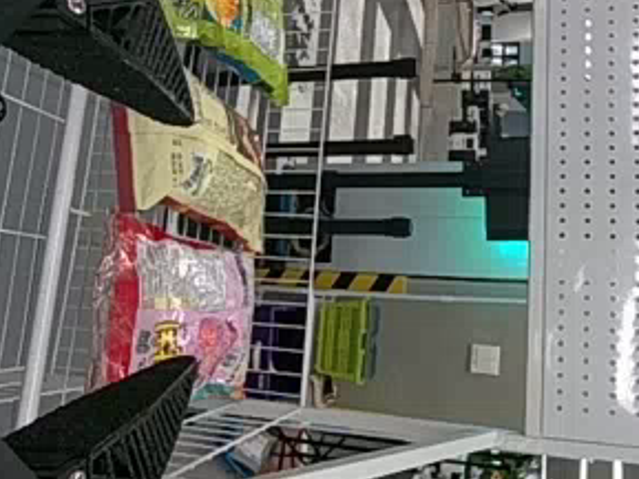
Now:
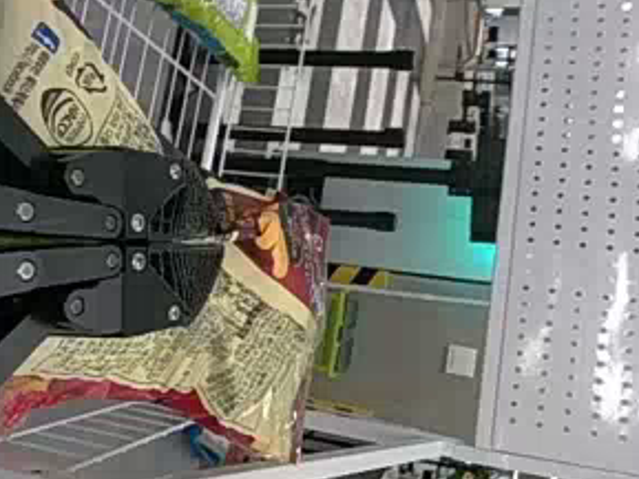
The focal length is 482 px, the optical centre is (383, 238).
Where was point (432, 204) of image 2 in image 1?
[447, 206]
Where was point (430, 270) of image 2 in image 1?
[447, 272]
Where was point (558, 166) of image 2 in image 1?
[582, 163]
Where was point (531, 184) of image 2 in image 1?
[558, 182]
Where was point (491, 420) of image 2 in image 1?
[539, 409]
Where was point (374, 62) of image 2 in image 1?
[377, 73]
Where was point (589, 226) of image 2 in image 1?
[617, 217]
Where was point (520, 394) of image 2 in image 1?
[565, 382]
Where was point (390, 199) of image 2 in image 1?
[404, 205]
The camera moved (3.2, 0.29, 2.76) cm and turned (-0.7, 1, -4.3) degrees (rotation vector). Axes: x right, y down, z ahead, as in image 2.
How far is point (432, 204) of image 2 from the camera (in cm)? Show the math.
Match in image 1: (447, 206)
Lens distortion: small
Without the rotation = (447, 206) rotated by (0.7, -1, 4.3) degrees = (441, 205)
Disparity in x = 441 − 432 = 9 px, too small to triangulate
Depth by eye ≈ 225.2 cm
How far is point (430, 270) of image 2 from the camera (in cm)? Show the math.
Match in image 1: (447, 272)
Lens distortion: small
Without the rotation = (447, 272) rotated by (0.7, -1, 4.3) degrees = (436, 270)
Disparity in x = 436 − 430 = 6 px, too small to triangulate
Depth by eye ≈ 220.6 cm
